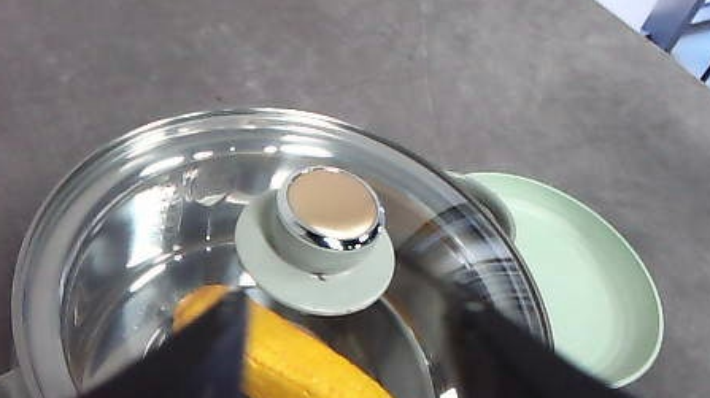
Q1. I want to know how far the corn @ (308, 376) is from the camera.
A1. 31.8 cm

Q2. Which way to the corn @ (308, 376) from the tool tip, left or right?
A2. left

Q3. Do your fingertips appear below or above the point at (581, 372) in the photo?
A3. above

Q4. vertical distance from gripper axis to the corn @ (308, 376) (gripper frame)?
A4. down: 12.8 cm

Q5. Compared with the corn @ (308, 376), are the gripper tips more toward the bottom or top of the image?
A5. top

